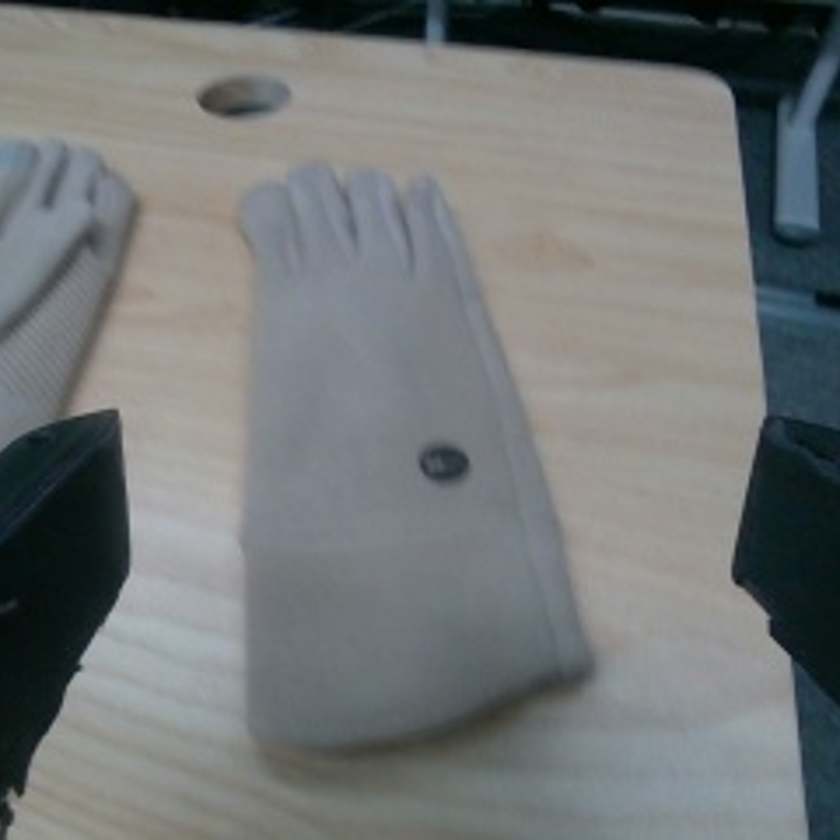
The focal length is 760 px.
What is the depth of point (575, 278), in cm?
29.9
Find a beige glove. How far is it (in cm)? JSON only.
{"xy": [411, 593], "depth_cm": 19.7}
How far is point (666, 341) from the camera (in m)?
0.28
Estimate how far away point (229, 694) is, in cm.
19.2
